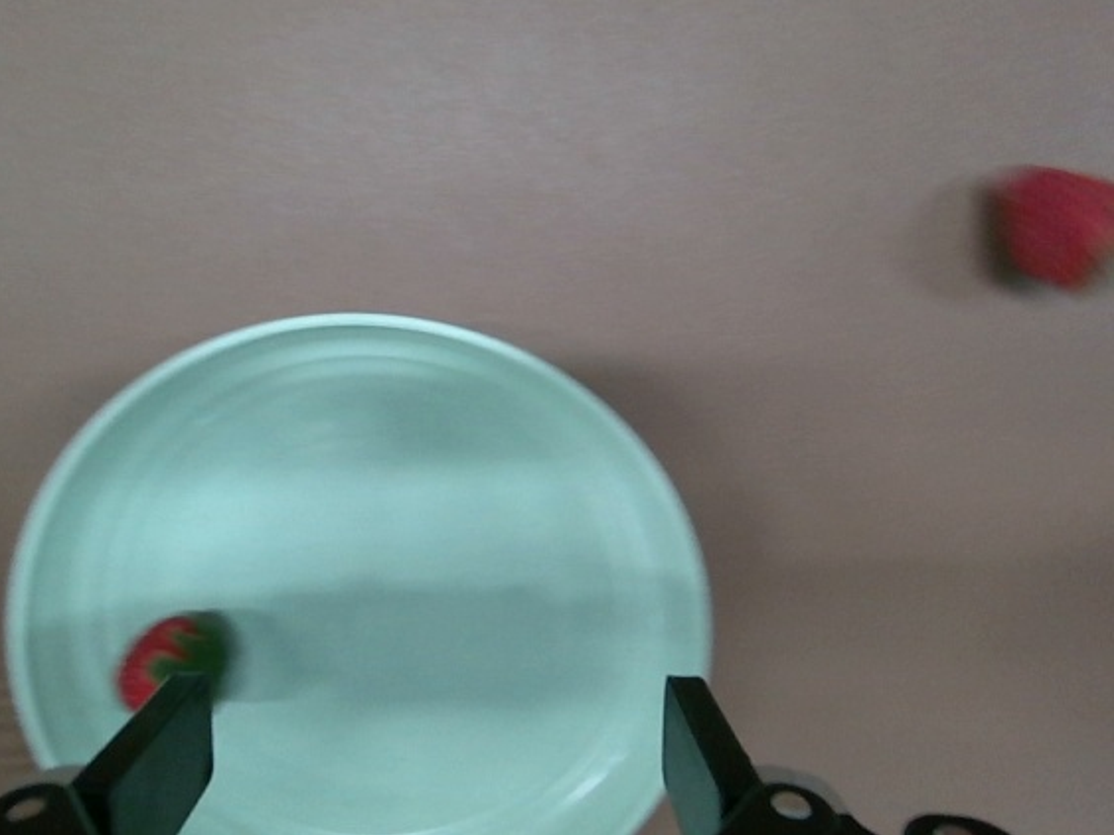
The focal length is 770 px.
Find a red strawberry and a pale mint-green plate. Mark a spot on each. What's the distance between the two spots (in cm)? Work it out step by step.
Red strawberry: at (1055, 212), depth ≈ 21.7 cm
Pale mint-green plate: at (449, 557), depth ≈ 23.5 cm
Offset in the image plane ≈ 20.2 cm
Depth offset = 23.5 − 21.7 = 1.8 cm
Distance = √(offset in the image plane² + depth offset²) = √(20.2² + 1.8²) = 20.3 cm
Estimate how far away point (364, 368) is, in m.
0.219
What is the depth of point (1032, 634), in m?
0.251
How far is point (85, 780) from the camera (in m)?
0.114
